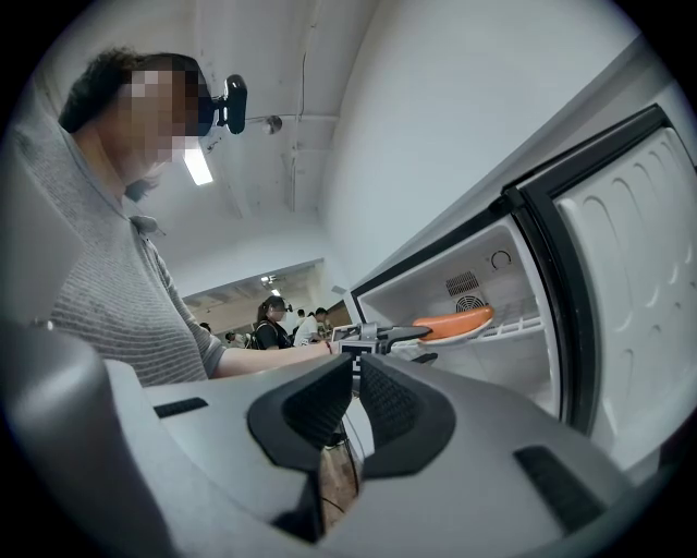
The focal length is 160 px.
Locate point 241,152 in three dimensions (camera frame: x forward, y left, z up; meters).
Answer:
(1.483, 1.314, 1.484)

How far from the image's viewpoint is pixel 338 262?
2.758 m

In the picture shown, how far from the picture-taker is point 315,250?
2.806m

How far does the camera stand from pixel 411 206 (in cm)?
109.2

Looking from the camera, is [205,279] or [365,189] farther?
[205,279]

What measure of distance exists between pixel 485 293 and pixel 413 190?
0.931 metres

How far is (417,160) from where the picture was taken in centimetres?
89.8

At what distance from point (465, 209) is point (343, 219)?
4.954 ft

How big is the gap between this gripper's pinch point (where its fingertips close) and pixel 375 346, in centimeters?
14.0

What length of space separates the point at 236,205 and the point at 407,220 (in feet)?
8.394

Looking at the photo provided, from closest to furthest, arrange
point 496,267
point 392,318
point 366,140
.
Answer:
point 496,267 → point 392,318 → point 366,140

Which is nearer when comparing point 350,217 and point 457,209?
point 457,209

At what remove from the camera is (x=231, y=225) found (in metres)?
2.363

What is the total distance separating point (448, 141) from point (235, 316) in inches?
233.86

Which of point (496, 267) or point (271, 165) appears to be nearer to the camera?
point (496, 267)

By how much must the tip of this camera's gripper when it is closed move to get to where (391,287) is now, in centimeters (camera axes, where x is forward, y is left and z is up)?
(27.6, -10.4, 2.5)

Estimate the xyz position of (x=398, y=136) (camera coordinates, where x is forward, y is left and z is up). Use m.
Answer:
(0.942, -0.338, 0.987)

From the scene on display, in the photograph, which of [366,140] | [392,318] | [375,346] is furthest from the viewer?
[366,140]

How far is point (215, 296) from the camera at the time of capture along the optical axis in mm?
4286

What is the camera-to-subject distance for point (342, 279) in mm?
2734

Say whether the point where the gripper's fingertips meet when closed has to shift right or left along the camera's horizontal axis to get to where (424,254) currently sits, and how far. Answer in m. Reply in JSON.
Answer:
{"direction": "right", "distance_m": 0.129}

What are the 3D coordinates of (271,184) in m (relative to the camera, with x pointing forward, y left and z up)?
(2.250, 1.238, 1.425)

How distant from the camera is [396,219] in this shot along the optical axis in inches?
49.85

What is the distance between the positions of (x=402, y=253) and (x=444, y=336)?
50.64 inches

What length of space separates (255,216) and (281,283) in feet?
8.394

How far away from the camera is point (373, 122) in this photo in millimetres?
1081

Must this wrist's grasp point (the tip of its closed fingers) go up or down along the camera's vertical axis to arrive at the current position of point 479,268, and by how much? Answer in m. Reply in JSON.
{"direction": "up", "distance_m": 0.070}
